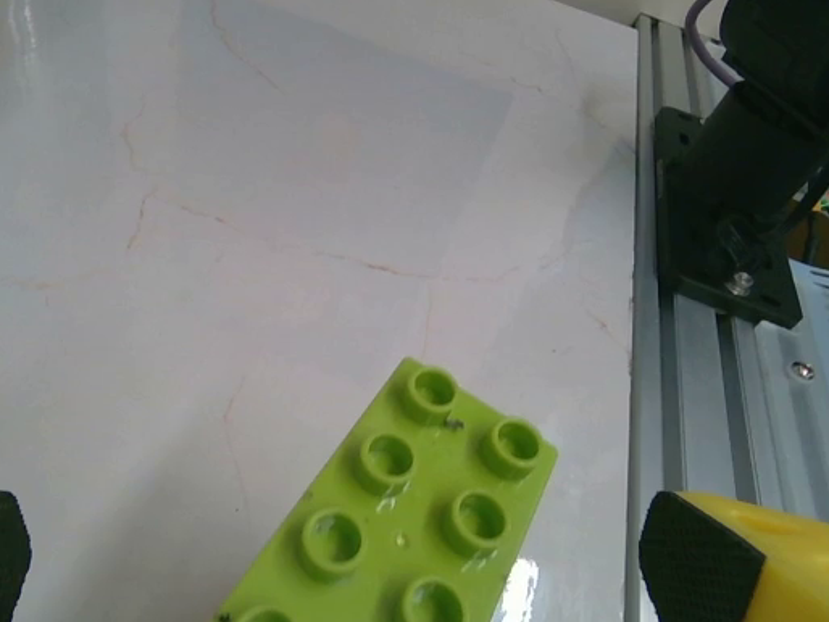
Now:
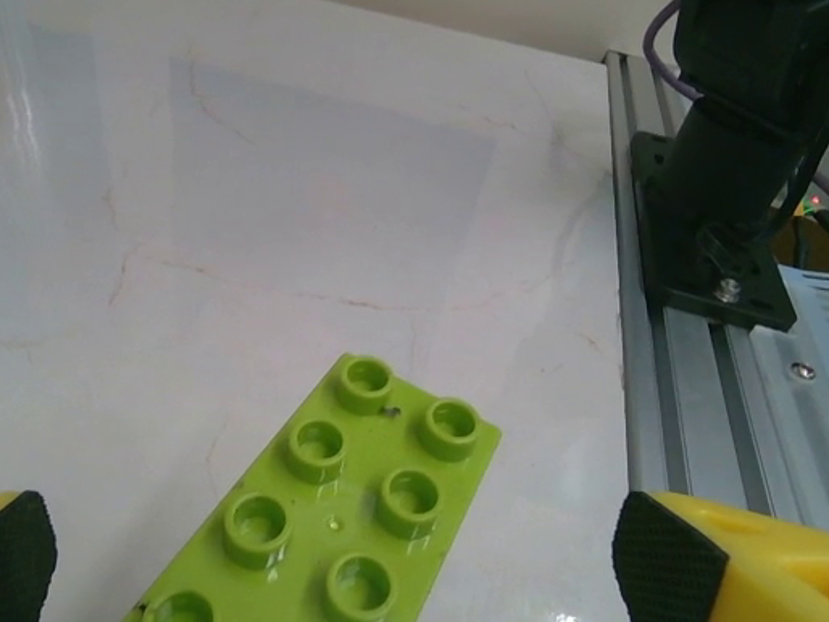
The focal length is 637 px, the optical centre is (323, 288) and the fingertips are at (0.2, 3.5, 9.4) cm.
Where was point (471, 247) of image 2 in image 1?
[487, 215]
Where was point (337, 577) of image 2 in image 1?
[411, 600]
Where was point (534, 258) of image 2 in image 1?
[549, 232]
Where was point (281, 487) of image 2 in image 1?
[353, 503]
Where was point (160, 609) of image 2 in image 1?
out of view
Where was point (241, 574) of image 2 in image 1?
[314, 588]
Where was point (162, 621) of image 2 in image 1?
out of view
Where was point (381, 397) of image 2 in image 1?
[447, 411]
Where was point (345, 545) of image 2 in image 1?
[412, 563]
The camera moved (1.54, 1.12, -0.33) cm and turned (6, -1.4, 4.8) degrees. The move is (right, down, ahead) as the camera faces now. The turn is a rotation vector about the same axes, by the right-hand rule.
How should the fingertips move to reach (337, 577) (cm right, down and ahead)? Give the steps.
In image 1: (411, 600)
Lens distortion: small
With the camera's turn undone = (411, 600) rotated by (-6, 1.4, -4.8) degrees = (463, 679)
Parallax in x = 463 − 337 = 126 px
Pixels from centre = 463 − 323 = 140 px
Depth = (focal length × move right − pixels from centre × move ahead) ÷ parallax = (637 × 1.54 − 140 × (-0.33)) ÷ 126 = (980.98 − (-46.2)) ÷ 126 = 1027.18 ÷ 126 = 8.2 cm
Right of the camera = (x − centre x) × depth ÷ focal length = (337 − 323) × 8.2 ÷ 637 = 0.2 cm
Down from the camera = (y − centre y) × depth ÷ focal length = (577 − 288) × 8.2 ÷ 637 = 3.7 cm
From the fingertips = (right, down, depth) − fingertips = (0.2, 3.7, 8.2) − (0.2, 3.5, 9.4) = (0.0, 0.2, -1.2) cm
Is that point where the fingertips would close? yes
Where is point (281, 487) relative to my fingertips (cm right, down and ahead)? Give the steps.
In image 1: (353, 503)
Lens distortion: small
With the camera's turn undone = (353, 503) rotated by (-6, 1.4, -4.8) degrees = (392, 577)
Parallax in x = 392 − 281 = 111 px
Pixels from centre = 392 − 323 = 69 px
Depth = (focal length × move right − pixels from centre × move ahead) ÷ parallax = (637 × 1.54 − 69 × (-0.33)) ÷ 111 = (980.98 − (-22.77)) ÷ 111 = 1003.75 ÷ 111 = 9.0 cm
Right of the camera = (x − centre x) × depth ÷ focal length = (281 − 323) × 9.0 ÷ 637 = -0.6 cm
Down from the camera = (y − centre y) × depth ÷ focal length = (487 − 288) × 9.0 ÷ 637 = 2.8 cm
From the fingertips = (right, down, depth) − fingertips = (-0.6, 2.8, 9.0) − (0.2, 3.5, 9.4) = (-0.8, -0.7, -0.4) cm
Is that point where the fingertips would close? yes
